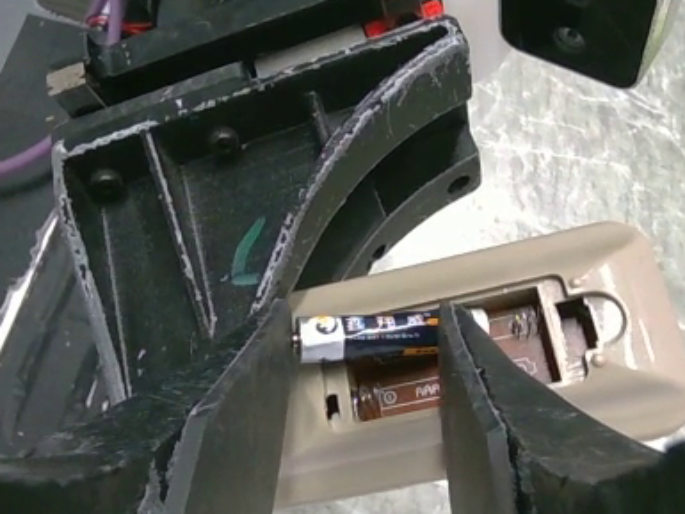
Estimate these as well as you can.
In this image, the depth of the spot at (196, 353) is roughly 0.158 m.
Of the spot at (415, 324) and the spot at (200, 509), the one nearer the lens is the spot at (200, 509).
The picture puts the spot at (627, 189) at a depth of 0.453 m.
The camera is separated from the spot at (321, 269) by 0.179 m.
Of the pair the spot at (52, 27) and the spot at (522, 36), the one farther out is the spot at (52, 27).
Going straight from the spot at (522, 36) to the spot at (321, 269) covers 0.087 m.
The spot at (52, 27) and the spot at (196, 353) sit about 0.347 m from each other.
